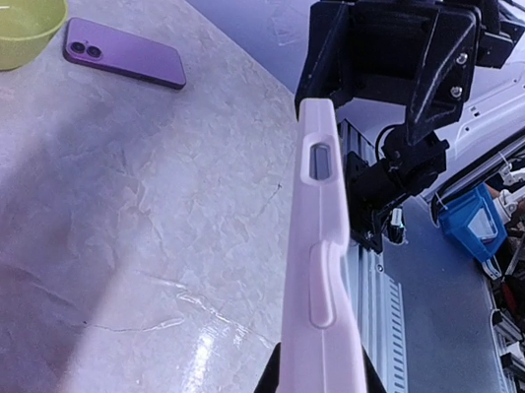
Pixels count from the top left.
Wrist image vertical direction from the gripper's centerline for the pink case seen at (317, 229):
up
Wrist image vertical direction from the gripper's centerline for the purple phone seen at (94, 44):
up
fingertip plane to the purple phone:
0.26 meters
